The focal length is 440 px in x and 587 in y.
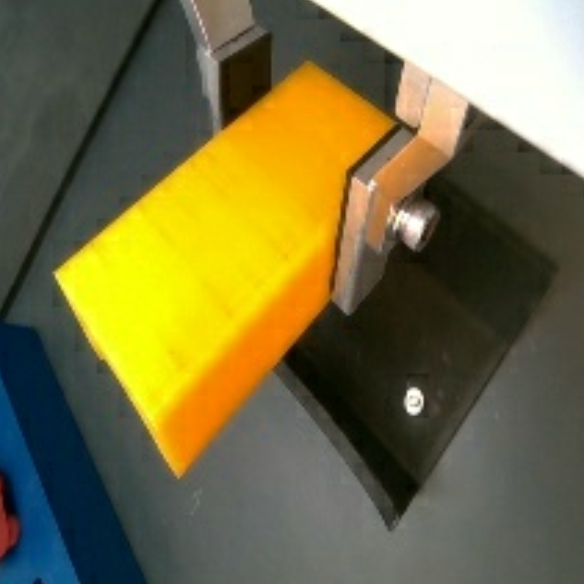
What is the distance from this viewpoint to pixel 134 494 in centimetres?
30.3

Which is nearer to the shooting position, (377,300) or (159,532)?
(377,300)

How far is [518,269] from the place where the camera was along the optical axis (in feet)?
0.686

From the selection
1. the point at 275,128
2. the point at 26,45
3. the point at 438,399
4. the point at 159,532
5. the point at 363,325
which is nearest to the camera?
the point at 275,128

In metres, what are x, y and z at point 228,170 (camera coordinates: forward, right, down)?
(0.139, -0.021, -0.029)

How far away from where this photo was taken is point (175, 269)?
12.1cm

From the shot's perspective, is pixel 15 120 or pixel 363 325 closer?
pixel 363 325

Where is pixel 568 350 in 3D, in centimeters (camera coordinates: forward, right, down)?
(21.9, 13.6, 2.2)

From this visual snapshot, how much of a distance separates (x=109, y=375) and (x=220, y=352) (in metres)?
0.250

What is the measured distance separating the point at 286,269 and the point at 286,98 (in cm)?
5.8

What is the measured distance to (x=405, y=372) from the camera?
0.785 ft

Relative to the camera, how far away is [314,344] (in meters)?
0.261

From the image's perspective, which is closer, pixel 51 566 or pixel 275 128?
pixel 275 128

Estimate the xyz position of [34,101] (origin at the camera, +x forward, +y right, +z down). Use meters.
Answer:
(0.342, -0.210, -0.117)

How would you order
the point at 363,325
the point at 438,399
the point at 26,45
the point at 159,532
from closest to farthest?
the point at 438,399 → the point at 363,325 → the point at 159,532 → the point at 26,45

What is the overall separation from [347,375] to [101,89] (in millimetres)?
271

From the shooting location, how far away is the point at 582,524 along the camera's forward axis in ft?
0.681

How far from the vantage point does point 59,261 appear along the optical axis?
1.195 ft

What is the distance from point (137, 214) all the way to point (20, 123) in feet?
0.948

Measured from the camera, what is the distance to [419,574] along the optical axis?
22.9cm

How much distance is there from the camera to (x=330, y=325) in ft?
0.850

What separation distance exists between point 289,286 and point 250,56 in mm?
66

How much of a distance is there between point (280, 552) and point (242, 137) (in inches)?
7.62
